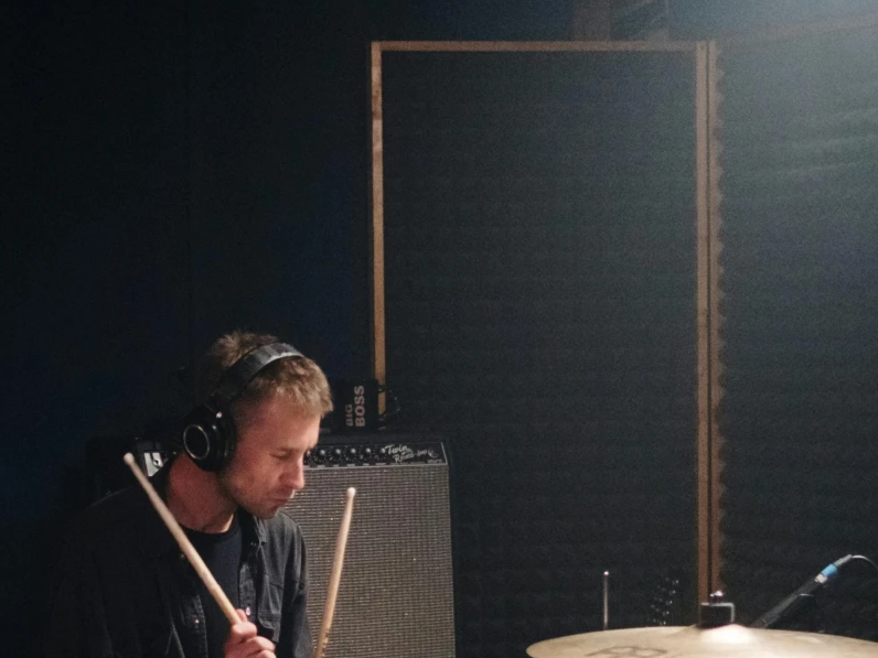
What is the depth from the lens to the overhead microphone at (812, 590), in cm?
344.1
